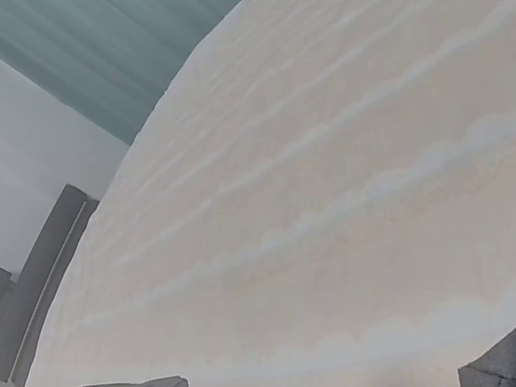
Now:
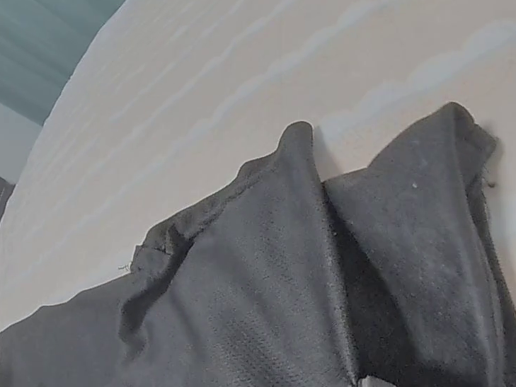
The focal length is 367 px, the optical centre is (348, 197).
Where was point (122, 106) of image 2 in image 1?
[266, 108]
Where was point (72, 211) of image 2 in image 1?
[193, 243]
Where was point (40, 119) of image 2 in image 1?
[129, 136]
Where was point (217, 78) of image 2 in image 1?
[496, 54]
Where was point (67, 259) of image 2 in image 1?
[191, 315]
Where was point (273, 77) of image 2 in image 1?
out of view
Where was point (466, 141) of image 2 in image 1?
out of view
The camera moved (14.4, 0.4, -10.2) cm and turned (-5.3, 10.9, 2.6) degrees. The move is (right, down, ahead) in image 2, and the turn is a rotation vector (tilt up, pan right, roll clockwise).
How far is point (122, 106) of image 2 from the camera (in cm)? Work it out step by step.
In image 1: (266, 108)
Lens distortion: too large to triangulate
Estimated depth: about 42.9 cm
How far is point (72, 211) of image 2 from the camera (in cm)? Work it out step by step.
In image 1: (193, 243)
Lens distortion: too large to triangulate
Estimated depth: about 38.4 cm
